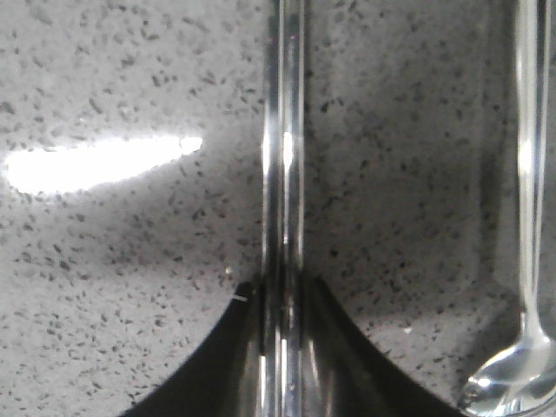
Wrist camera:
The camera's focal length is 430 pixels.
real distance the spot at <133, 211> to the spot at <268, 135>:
42 millimeters.
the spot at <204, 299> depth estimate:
125 millimeters.
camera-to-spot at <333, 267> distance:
123 millimeters.
